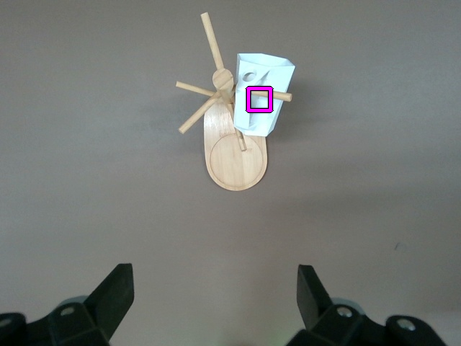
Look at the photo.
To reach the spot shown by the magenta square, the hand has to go right.
